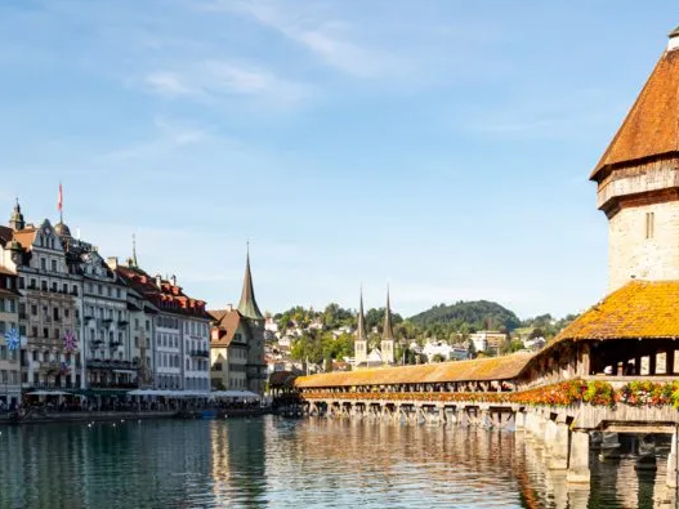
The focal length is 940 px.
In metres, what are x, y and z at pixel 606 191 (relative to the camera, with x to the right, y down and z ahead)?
(15.75, -3.74, 54.77)

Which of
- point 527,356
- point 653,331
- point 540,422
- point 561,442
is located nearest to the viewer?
point 653,331

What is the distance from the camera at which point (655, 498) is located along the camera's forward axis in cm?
2938

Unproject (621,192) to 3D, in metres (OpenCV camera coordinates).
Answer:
(15.98, -3.51, 52.47)

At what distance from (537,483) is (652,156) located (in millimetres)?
22569

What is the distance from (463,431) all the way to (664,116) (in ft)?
108

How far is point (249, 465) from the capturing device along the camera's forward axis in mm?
47289

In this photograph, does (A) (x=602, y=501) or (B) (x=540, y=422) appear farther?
(B) (x=540, y=422)

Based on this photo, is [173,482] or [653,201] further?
[653,201]

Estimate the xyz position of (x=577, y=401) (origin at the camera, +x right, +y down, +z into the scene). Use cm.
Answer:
(758, 466, 2920)

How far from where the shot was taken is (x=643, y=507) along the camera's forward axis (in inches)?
1122

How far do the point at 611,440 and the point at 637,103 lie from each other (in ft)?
64.7

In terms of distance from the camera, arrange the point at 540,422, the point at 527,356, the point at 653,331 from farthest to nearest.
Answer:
the point at 527,356
the point at 540,422
the point at 653,331

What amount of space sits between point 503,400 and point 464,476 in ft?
87.6

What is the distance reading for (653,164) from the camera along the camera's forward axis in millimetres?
50786

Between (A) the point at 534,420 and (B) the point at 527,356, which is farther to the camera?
(B) the point at 527,356

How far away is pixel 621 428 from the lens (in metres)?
30.5

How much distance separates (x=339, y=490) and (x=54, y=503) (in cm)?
1007

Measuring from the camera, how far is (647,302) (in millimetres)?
30280

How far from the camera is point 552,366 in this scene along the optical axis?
139 feet

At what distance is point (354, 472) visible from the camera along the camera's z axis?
42.5 meters

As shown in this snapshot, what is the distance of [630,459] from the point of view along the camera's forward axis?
45.2 metres

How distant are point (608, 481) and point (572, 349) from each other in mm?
6436
